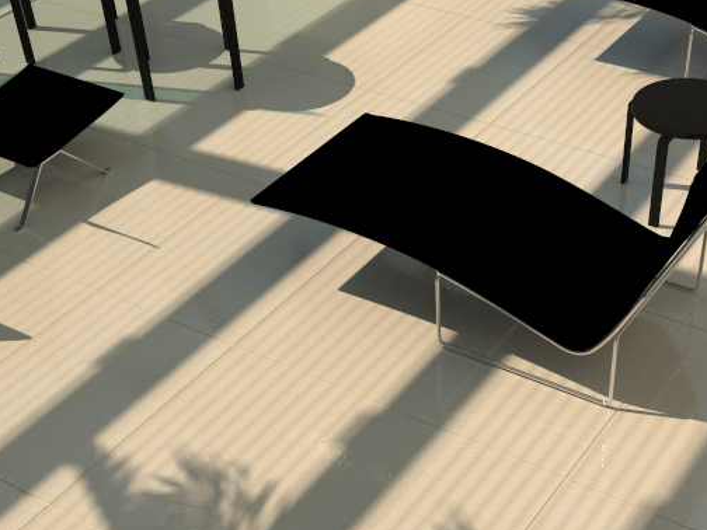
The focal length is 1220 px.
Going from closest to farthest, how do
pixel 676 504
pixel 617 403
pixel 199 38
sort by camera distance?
pixel 676 504, pixel 617 403, pixel 199 38

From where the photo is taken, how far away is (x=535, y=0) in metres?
8.23

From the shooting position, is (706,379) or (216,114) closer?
(706,379)

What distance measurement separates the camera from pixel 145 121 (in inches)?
283

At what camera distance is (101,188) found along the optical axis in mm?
6614

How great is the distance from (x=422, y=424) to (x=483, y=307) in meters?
0.82

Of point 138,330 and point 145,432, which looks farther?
point 138,330

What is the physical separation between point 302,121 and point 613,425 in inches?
117

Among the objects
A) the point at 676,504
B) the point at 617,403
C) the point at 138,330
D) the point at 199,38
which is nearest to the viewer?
the point at 676,504

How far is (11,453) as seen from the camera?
4.96 metres

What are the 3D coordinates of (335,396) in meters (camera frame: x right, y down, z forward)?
(-0.07, 0.55, 5.12)

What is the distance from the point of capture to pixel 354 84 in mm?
7408

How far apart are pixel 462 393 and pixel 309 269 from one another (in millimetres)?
1160

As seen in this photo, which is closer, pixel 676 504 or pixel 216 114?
pixel 676 504

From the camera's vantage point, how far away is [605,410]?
4.94m

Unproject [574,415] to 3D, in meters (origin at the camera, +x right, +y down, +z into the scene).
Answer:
(0.90, 0.61, 4.92)

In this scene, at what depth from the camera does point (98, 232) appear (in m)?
6.27

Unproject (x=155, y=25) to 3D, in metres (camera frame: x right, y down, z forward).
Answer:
(-1.26, -1.50, 8.22)

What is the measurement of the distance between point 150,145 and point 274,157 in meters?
0.72

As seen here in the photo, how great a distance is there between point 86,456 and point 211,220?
173 cm

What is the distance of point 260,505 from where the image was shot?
463 cm

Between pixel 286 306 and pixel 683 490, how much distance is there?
6.68ft

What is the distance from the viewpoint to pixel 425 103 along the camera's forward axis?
718cm
